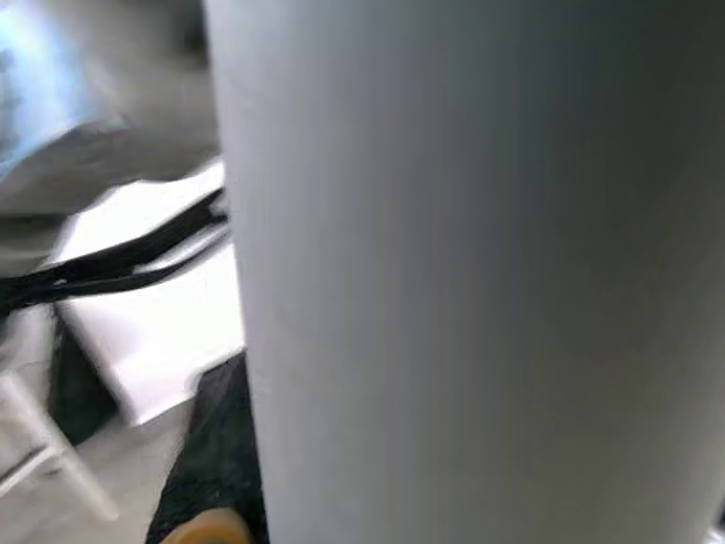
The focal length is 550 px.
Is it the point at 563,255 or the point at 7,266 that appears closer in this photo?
the point at 563,255

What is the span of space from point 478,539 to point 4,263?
0.168 meters

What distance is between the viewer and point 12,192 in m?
0.150

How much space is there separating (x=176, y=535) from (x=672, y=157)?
0.205ft

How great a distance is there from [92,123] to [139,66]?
0.027m

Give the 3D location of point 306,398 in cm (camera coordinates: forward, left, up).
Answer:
(6.3, 0.6, -1.4)

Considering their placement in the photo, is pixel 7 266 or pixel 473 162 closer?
pixel 473 162

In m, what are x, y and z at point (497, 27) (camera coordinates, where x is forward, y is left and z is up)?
(0.044, -0.011, 0.020)

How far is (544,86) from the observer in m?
0.045

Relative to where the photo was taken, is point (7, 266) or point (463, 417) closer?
point (463, 417)

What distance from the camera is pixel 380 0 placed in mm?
46

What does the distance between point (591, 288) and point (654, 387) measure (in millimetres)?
14

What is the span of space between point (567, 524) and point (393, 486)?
19 millimetres

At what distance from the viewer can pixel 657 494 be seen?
6.1 centimetres

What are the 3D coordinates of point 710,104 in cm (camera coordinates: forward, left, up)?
(4.5, -2.8, 1.4)

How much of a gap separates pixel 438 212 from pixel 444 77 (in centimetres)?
1.1

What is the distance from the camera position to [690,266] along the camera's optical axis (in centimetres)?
4.9

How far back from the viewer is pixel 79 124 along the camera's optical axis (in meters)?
0.134

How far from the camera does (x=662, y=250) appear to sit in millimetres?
48

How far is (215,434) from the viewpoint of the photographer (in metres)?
0.068

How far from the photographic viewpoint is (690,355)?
5.3 cm
